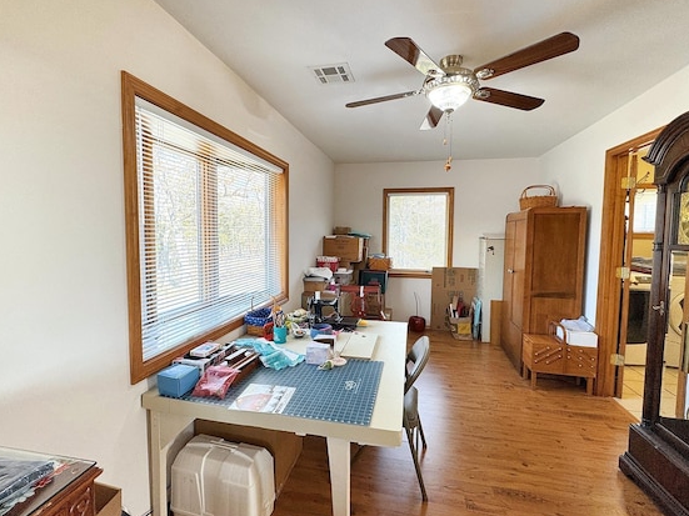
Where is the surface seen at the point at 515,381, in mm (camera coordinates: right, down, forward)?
(1655, 1193, 3187)

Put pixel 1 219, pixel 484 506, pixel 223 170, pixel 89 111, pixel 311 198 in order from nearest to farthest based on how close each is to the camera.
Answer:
pixel 1 219 → pixel 89 111 → pixel 484 506 → pixel 223 170 → pixel 311 198

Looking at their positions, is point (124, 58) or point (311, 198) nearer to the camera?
point (124, 58)

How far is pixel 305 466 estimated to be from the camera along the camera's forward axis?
2.01 metres

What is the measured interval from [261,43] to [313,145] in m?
2.03

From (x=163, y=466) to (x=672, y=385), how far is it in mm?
2643

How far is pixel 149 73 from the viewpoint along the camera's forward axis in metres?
1.47

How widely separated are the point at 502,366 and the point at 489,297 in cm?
97

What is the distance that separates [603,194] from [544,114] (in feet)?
2.86

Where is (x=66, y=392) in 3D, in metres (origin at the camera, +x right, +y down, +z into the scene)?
(-0.99, 0.48, 1.17)

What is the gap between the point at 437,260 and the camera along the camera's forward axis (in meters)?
4.79

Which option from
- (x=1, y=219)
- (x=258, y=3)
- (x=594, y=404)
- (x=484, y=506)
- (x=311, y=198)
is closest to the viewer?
(x=1, y=219)

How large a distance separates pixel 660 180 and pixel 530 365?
6.14ft

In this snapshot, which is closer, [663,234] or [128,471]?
[128,471]

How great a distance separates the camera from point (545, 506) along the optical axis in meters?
1.73

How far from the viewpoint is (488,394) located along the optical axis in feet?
9.61

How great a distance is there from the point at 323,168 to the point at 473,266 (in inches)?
98.5

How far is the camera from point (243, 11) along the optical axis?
4.99ft

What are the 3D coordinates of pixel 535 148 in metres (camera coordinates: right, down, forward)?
(2.29, -1.32, 3.91)

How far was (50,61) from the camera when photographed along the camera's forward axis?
108cm

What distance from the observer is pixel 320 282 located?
11.6 feet

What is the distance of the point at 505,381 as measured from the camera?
125 inches
